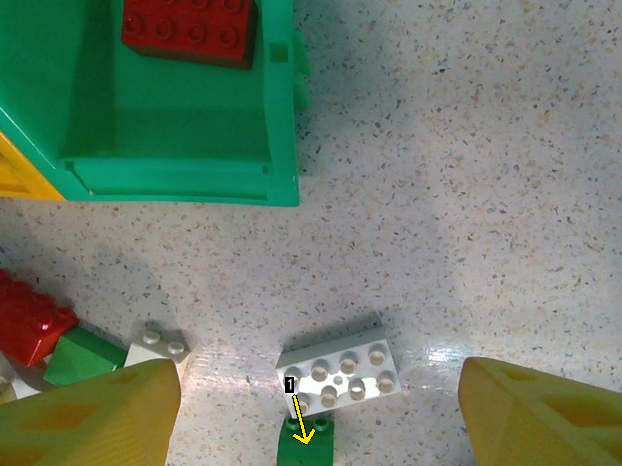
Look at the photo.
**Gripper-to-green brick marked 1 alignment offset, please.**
Left by 0.2 inches and down by 5.1 inches.

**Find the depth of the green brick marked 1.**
Approximately 8.5 inches.

